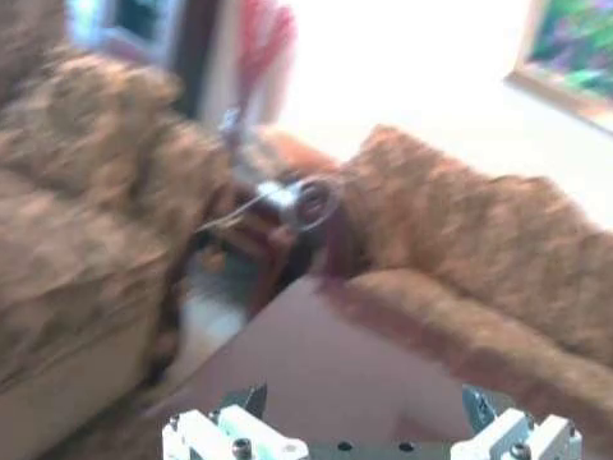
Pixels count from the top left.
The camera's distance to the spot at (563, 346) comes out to 7 feet.
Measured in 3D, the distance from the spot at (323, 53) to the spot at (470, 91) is 3 feet.
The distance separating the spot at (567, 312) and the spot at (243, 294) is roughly 6 feet.
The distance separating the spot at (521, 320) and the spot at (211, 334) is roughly 5 feet.
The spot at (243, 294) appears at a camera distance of 8 feet.
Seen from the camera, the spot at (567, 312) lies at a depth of 7 feet.
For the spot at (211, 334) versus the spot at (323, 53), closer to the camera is the spot at (211, 334).
